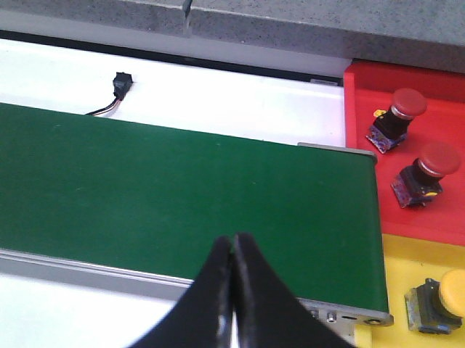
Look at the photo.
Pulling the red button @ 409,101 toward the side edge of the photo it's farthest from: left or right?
Left
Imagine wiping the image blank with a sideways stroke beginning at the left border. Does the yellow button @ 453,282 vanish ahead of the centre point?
No
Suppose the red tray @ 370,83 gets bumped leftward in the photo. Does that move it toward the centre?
Yes
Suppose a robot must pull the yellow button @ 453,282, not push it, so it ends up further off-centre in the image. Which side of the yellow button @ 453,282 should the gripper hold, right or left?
Right
